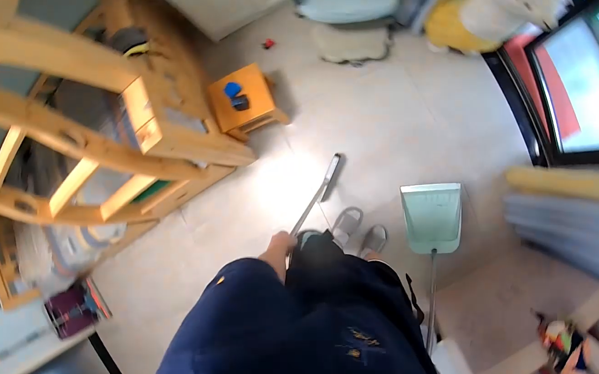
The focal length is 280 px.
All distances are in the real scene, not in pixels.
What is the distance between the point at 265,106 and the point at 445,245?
1.000 m

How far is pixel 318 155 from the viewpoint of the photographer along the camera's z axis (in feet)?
4.888

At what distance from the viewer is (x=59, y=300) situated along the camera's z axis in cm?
153.2

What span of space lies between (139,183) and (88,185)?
2.262 ft

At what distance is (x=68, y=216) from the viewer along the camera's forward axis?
1251 mm

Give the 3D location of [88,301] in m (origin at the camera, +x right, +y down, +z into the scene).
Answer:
(-1.901, 0.952, 1.831)

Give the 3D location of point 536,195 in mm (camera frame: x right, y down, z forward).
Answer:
(1389, -22, 1207)

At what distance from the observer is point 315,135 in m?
1.506

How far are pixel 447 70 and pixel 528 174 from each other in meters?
0.774

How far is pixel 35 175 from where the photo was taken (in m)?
1.344

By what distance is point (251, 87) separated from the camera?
4.109 ft

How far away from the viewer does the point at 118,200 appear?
1011 millimetres

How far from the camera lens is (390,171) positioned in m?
1.448

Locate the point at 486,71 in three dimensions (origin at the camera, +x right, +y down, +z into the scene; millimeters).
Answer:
(1138, -757, 1333)

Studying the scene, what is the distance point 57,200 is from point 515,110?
2.326 meters

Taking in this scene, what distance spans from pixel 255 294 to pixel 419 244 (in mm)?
994

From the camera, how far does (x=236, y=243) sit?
1450 millimetres
